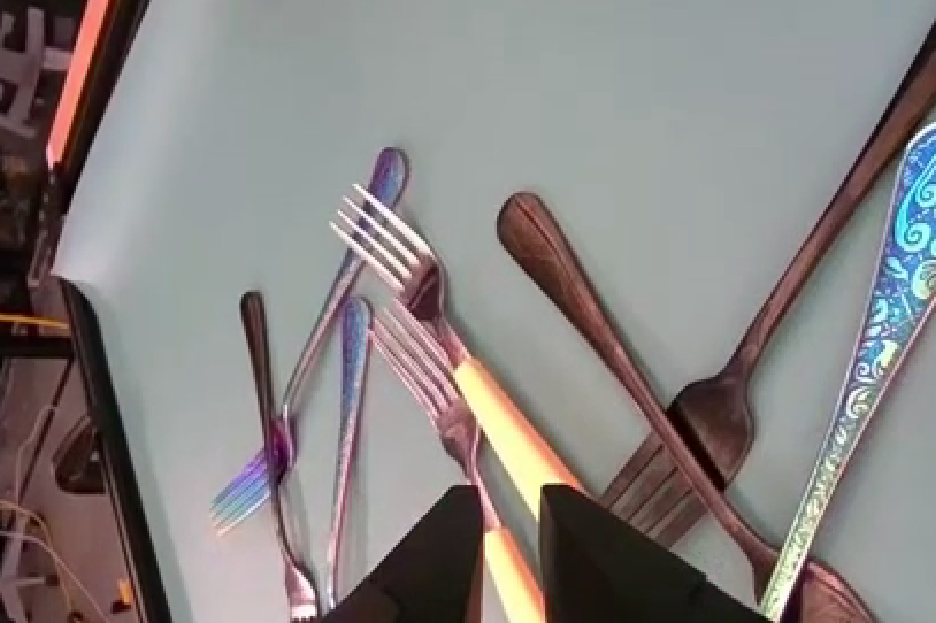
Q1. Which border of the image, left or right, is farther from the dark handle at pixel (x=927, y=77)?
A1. left

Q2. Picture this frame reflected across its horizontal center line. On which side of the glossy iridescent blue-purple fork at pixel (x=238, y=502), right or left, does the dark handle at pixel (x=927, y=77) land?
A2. right

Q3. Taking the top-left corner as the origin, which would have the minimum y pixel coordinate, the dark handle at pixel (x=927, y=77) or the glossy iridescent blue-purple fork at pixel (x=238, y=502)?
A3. the dark handle

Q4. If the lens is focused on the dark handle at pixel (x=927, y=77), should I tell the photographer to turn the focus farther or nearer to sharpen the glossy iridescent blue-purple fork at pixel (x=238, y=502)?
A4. farther

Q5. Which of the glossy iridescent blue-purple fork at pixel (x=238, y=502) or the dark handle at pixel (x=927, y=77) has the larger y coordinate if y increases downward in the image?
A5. the glossy iridescent blue-purple fork

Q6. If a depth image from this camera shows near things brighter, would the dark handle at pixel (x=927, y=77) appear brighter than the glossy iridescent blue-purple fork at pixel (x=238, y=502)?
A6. yes

